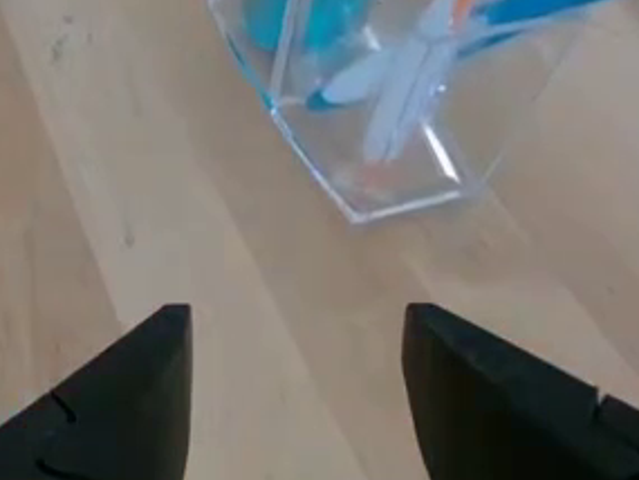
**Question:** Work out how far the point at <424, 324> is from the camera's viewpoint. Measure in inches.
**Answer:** Approximately 4 in.

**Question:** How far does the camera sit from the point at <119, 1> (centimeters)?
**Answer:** I'd estimate 29 cm.

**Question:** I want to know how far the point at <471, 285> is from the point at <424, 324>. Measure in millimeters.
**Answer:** I get 144 mm.

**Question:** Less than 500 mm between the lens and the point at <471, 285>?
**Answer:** yep

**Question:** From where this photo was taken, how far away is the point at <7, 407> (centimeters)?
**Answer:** 18 cm from the camera.

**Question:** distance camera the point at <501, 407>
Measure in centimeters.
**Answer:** Estimated at 8 cm.

